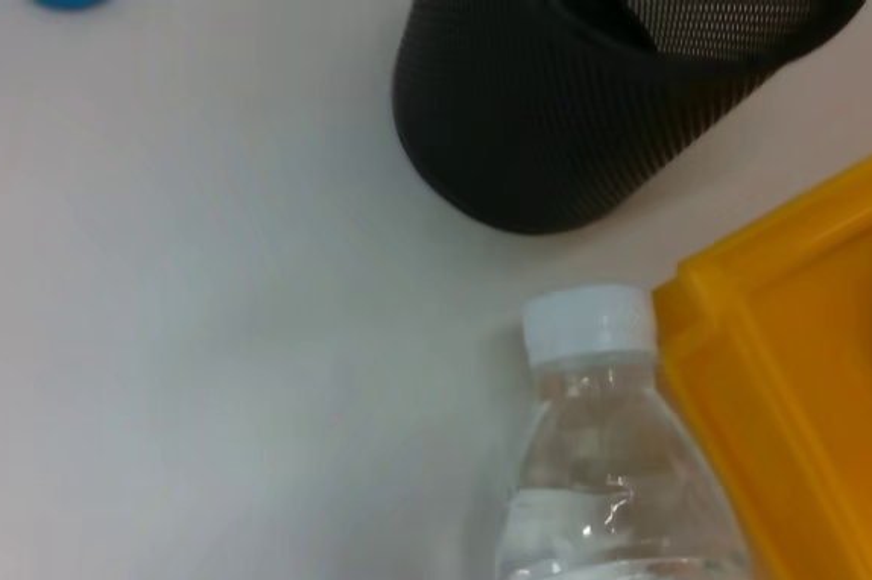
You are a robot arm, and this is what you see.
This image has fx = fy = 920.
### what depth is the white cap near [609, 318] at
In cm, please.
20.9

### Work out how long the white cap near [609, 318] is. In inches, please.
1.2

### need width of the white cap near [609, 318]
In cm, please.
1.5

